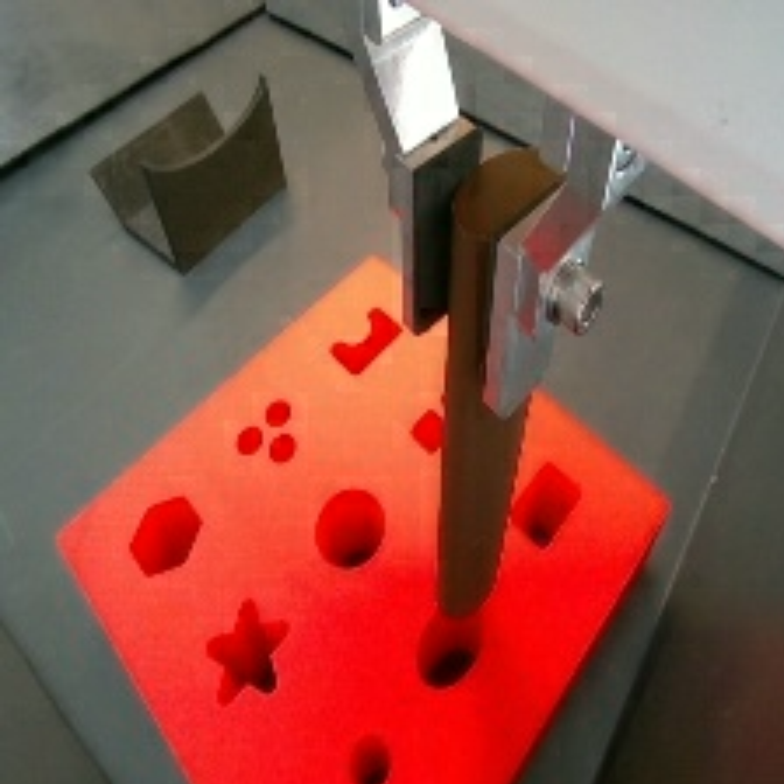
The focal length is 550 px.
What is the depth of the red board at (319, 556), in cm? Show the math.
Real size ≈ 22.6 cm
Endpoints: (186, 423), (523, 759)
Apparent size = √((523 − 186)² + (759 − 423)²) = 476 px
Depth = focal length × real size ÷ apparent size = 550 × 22.6 ÷ 476 = 26.1 cm
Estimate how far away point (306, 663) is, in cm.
25.0
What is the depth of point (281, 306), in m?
0.431
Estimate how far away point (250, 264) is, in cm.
45.4
